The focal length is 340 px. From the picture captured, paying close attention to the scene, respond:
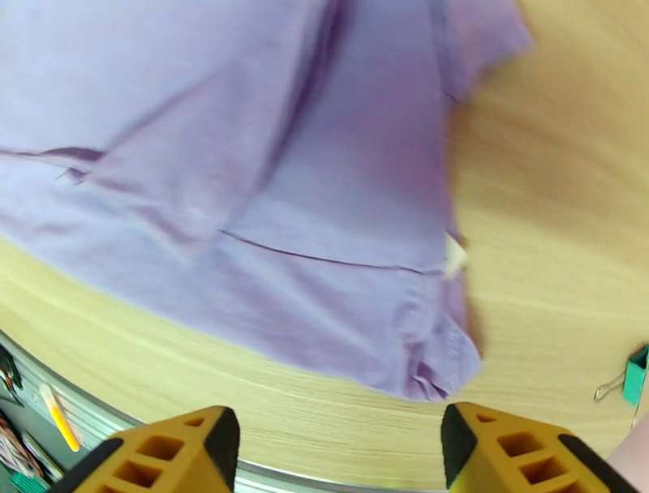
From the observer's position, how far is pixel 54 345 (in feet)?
0.72

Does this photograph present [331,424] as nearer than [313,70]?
No

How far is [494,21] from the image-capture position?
4.28 inches

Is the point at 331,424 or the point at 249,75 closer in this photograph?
the point at 249,75

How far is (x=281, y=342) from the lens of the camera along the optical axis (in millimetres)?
183

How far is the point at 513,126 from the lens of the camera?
0.13 m

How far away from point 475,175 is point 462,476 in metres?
0.12

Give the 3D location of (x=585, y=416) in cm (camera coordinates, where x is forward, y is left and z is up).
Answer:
(19.7, -20.8, -13.4)

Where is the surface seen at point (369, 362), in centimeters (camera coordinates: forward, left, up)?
(18.2, -1.8, -5.9)

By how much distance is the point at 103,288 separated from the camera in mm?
183

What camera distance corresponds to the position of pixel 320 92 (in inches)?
5.16

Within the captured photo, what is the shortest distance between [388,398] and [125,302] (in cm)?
17.7

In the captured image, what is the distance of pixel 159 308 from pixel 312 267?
0.330 ft

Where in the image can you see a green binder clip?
[638, 385]

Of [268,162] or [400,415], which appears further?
[400,415]

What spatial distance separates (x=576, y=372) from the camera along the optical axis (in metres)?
0.18

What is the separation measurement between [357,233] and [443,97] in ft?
0.24

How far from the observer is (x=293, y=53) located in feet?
0.41
